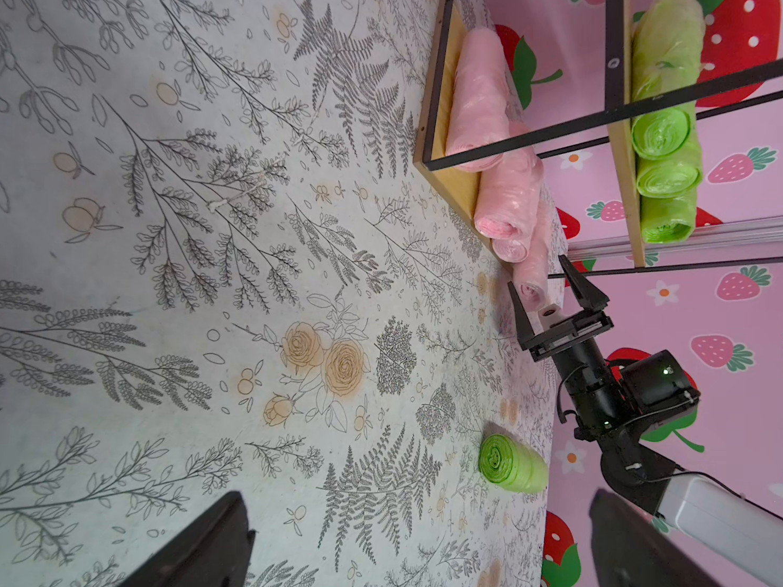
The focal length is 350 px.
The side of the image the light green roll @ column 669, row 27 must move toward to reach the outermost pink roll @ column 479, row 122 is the left.
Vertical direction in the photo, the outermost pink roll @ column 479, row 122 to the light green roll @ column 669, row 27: up.
